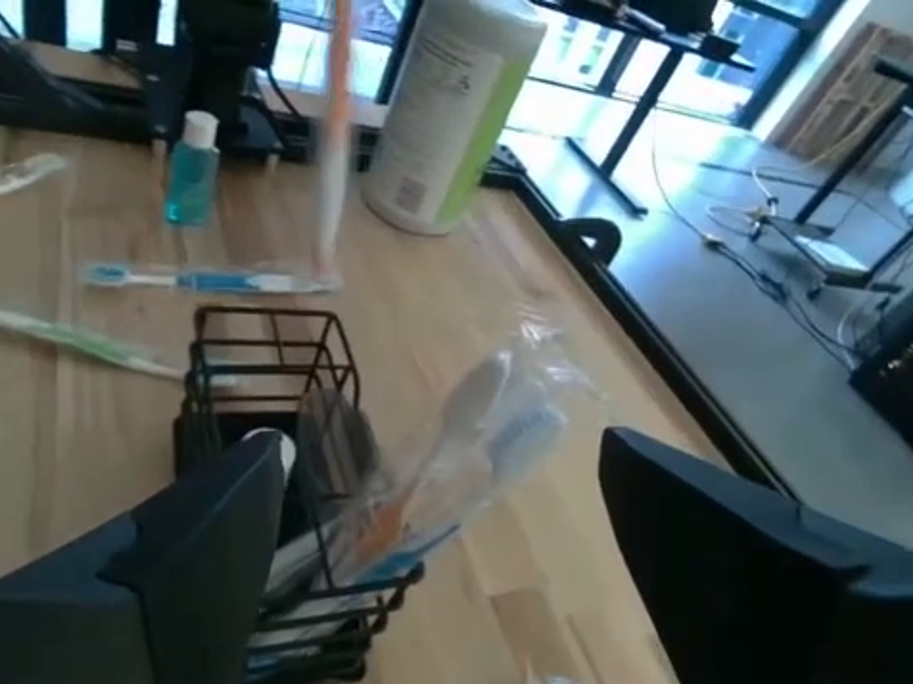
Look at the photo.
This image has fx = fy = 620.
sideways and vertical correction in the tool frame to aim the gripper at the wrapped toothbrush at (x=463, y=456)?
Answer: right by 1.3 cm, down by 5.5 cm
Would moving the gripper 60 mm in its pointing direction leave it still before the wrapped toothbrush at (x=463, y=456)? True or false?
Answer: true
